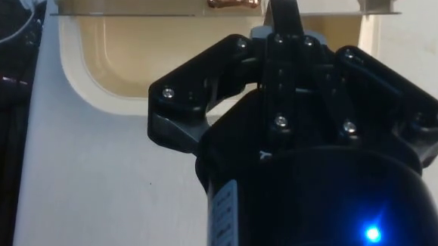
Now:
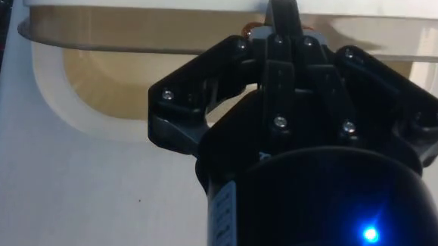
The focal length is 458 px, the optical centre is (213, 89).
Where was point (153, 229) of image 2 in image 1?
[163, 210]
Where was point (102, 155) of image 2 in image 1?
[118, 145]
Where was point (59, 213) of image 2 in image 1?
[83, 197]
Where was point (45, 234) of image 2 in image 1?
[72, 216]
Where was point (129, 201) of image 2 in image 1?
[142, 185]
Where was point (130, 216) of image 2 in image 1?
[143, 198]
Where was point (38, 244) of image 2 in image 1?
[67, 226]
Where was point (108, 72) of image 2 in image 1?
[120, 74]
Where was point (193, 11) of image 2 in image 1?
out of view
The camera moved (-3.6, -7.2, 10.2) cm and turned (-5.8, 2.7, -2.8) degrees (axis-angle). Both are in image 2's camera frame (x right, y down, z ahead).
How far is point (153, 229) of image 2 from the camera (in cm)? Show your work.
Same point in image 1: (163, 210)
Lens distortion: small
Without the rotation = (163, 210) rotated by (5.8, -2.7, 2.8) degrees = (138, 159)
Disparity in y = 159 - 229 = -70 px
Pixels from centre = 159 - 89 = 70 px
Depth = (focal length * move down - pixels from centre * move ahead) / disparity = (458 * (-7.2) - 70 * 10.2) / (-70) = (-3297.6 - 714) / (-70) = -4011.6 / (-70) = 57.3 cm
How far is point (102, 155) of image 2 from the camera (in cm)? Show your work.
Same point in image 1: (118, 145)
Lens distortion: small
Without the rotation = (118, 145) rotated by (5.8, -2.7, 2.8) degrees = (94, 93)
Disparity in y = 93 - 155 = -62 px
Pixels from centre = 93 - 89 = 4 px
Depth = (focal length * move down - pixels from centre * move ahead) / disparity = (458 * (-7.2) - 4 * 10.2) / (-62) = (-3297.6 - 40.8) / (-62) = -3338.4 / (-62) = 53.8 cm
